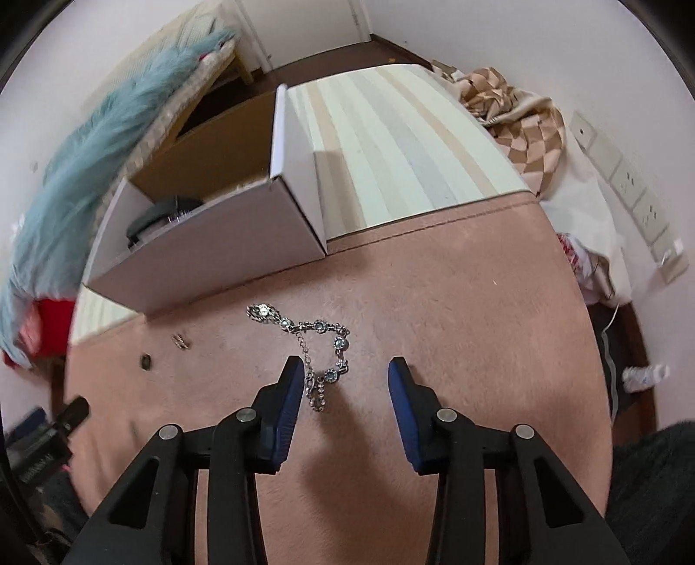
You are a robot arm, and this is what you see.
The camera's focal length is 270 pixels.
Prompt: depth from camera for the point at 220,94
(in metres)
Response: About 1.639m from the camera.

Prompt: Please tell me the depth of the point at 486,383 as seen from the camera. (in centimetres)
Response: The depth is 11.5cm.

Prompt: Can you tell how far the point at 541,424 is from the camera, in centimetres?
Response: Roughly 9.8cm from the viewpoint.

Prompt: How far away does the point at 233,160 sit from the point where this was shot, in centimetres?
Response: Somewhere near 20.2cm.

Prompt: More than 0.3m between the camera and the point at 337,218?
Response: no

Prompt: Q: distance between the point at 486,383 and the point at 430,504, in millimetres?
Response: My estimate is 68mm.

